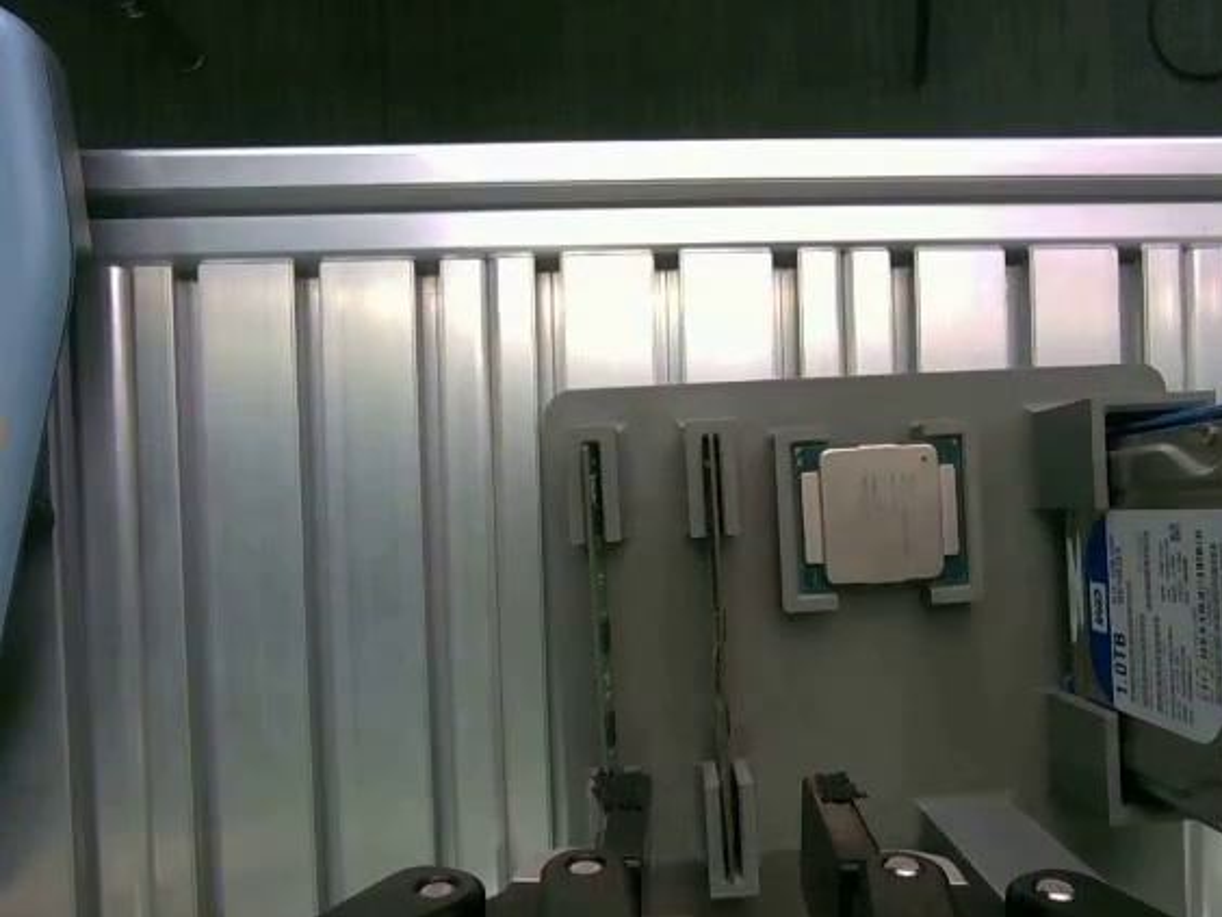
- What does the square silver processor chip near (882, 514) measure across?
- 1.5 inches
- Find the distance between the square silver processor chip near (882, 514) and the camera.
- 10.5 inches
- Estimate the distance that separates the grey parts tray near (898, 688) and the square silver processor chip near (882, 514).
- 2.3 inches
